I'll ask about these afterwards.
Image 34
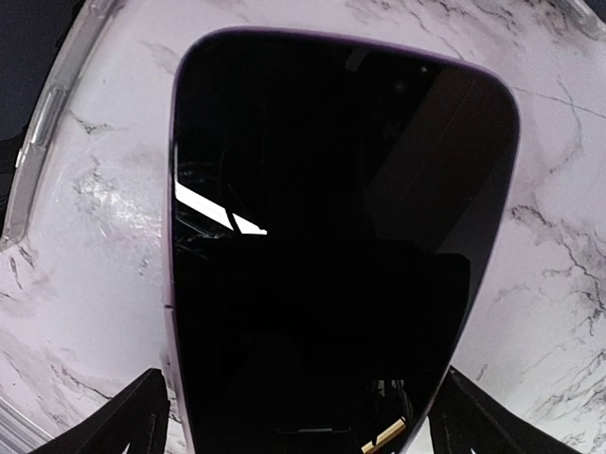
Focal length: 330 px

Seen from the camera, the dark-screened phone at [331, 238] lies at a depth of 3 inches.
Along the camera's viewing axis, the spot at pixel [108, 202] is 3 inches out.
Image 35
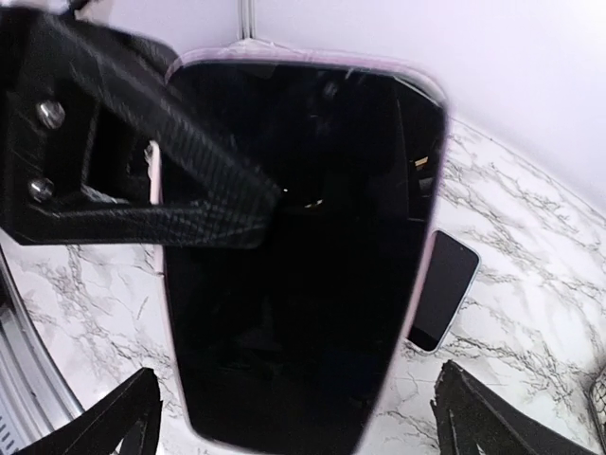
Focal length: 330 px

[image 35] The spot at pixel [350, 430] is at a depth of 4 inches.
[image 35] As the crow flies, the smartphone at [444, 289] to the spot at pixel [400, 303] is 11 inches.
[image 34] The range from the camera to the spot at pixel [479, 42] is 3 inches.
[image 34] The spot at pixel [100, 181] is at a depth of 3 inches.
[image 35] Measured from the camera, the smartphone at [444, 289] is 13 inches away.
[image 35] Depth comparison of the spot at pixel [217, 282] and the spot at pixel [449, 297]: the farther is the spot at pixel [449, 297].
